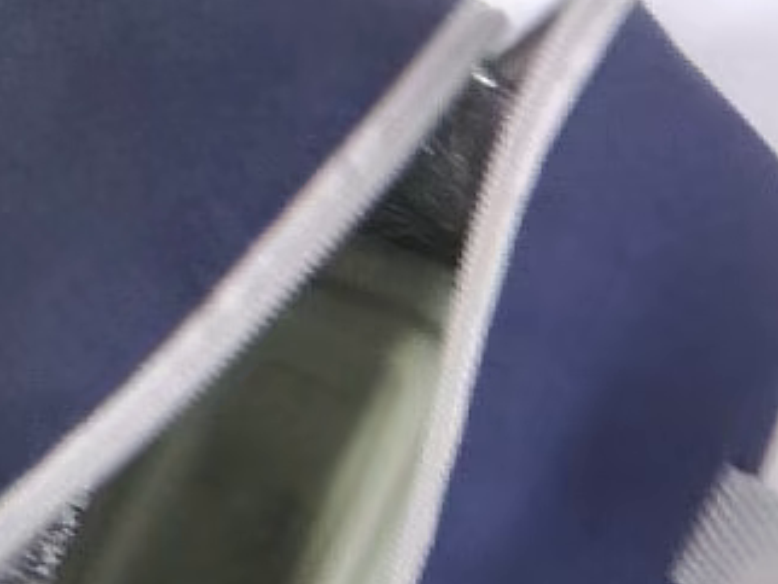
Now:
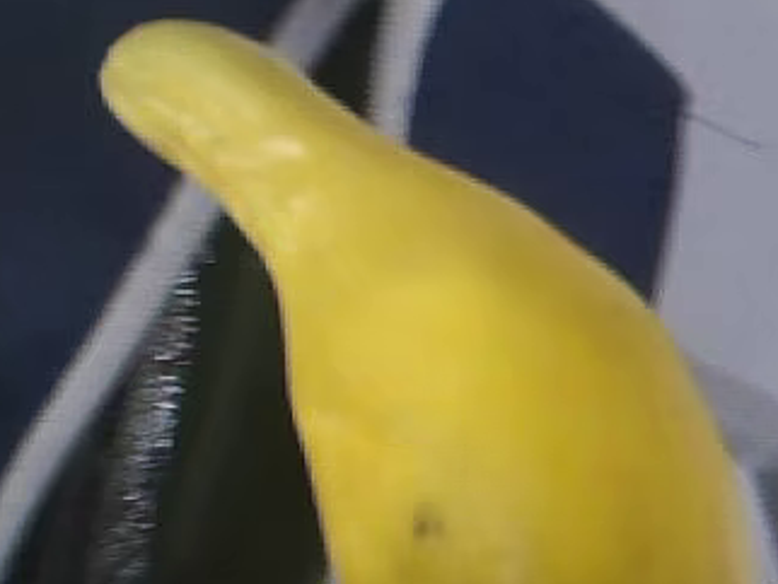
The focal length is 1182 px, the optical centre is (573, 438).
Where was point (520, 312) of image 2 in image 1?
moved
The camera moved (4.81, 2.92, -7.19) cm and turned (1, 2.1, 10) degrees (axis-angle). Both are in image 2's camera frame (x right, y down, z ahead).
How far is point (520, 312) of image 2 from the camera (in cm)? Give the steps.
Match in image 1: it moved, so can't triangulate
Depth ≈ 9.8 cm
